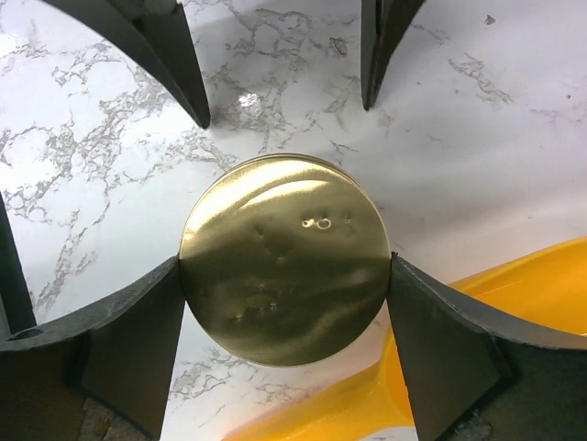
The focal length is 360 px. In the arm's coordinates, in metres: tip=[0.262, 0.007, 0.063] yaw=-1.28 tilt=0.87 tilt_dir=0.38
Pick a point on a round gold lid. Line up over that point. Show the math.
Round gold lid: at (284, 252)
Going straight down, the gripper lands at: (287, 271)
Gap right in the picture ≈ 0.001 m
Gap up in the picture ≈ 0.009 m
Picture right, in the arm's axes = (cos(yaw), sin(yaw)) = (cos(-1.28), sin(-1.28)) = (0.287, -0.958)
Picture up, in the arm's axes = (-sin(yaw), cos(yaw)) = (0.958, 0.287)
Move = gap right · picture right + gap up · picture up = 0.001 · (0.287, -0.958) + 0.009 · (0.958, 0.287) = (0.009, 0.002) m
New position = tip + move = (0.262, 0.007) + (0.009, 0.002) = (0.271, 0.009) m
Distance to move = √(0.009² + 0.002²) = 0.009 m
Lined up already (within 0.02 m)? 0.009 < 0.02, so yes
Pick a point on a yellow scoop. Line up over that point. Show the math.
Yellow scoop: at (541, 288)
Going straight down, the gripper lands at: (287, 271)
Gap right in the picture ≈ 0.107 m
Gap up in the picture ≈ -0.008 m
Picture right, in the arm's axes = (cos(yaw), sin(yaw)) = (cos(-1.28), sin(-1.28)) = (0.287, -0.958)
Picture up, in the arm's axes = (-sin(yaw), cos(yaw)) = (0.958, 0.287)
Move = gap right · picture right + gap up · picture up = 0.107 · (0.287, -0.958) + (-0.008) · (0.958, 0.287) = (0.023, -0.105) m
New position = tip + move = (0.262, 0.007) + (0.023, -0.105) = (0.285, -0.098) m
Distance to move = √(0.023² + (-0.105)²) = 0.107 m
Lined up already (within 0.02 m)? 0.107 ≥ 0.02, so no
